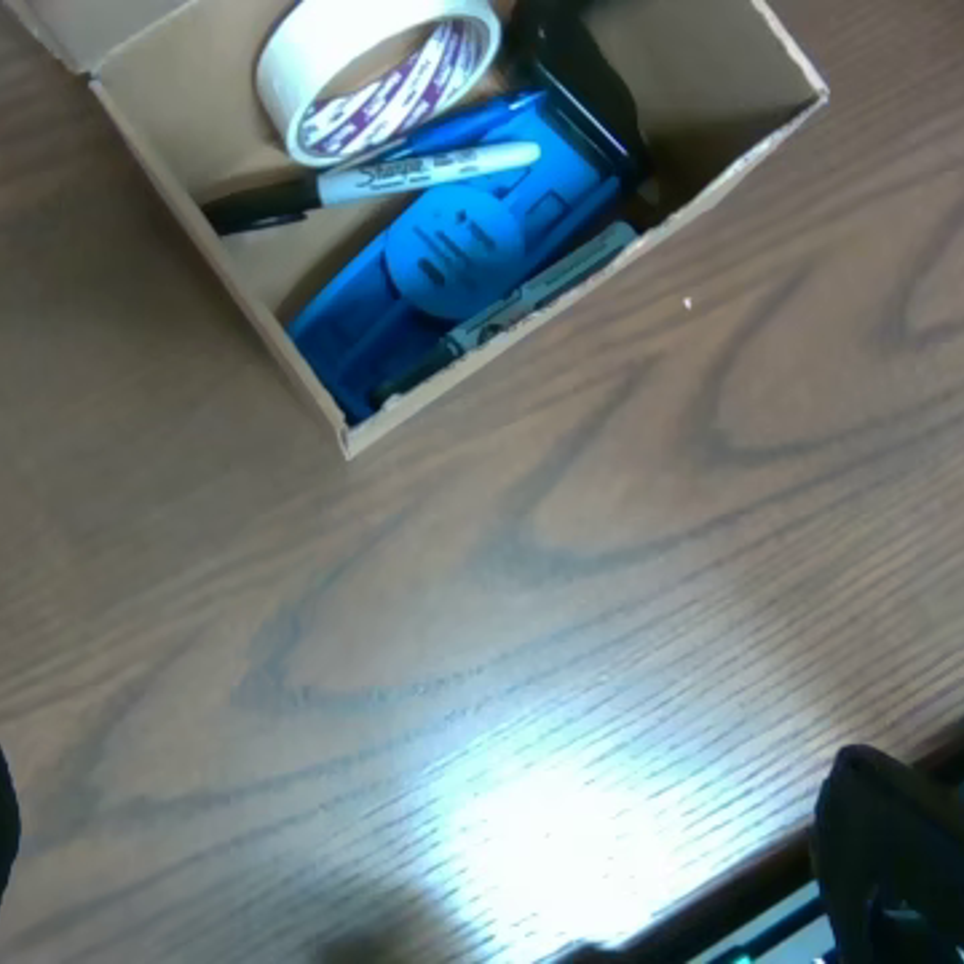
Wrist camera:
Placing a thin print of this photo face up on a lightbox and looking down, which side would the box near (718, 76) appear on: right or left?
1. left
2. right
2
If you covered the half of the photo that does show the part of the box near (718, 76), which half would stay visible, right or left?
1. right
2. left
2
